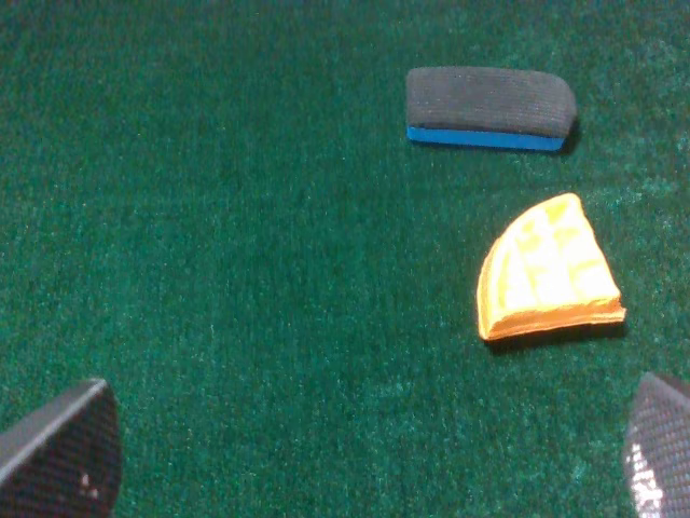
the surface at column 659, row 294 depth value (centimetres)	41.8
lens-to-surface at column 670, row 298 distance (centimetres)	41.5
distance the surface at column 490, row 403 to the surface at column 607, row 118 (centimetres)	25.2
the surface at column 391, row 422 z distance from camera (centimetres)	37.5
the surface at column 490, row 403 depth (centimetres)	38.0
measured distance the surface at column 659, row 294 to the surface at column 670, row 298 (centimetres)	0.7
